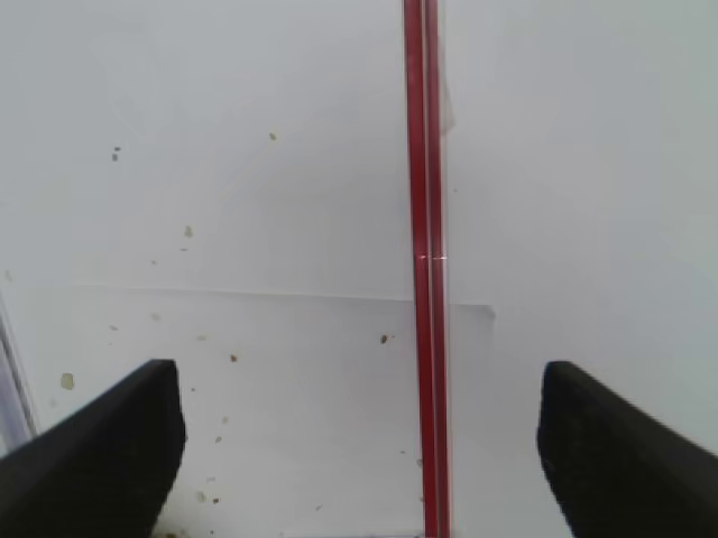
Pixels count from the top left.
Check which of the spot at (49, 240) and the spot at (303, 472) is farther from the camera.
Between the spot at (49, 240) and the spot at (303, 472), the object deeper in the scene is the spot at (303, 472).
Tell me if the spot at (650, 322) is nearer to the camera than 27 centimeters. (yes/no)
Yes
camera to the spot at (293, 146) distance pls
Relative to the camera, the spot at (293, 146) sits at a depth of 18.4 centimeters.
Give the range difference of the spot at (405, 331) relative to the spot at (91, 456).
Measured from the camera, the spot at (405, 331) sits behind the spot at (91, 456) by 12.2 centimeters.
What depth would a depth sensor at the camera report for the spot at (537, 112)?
Relative to the camera, the spot at (537, 112) sits at a depth of 18.0 centimeters.
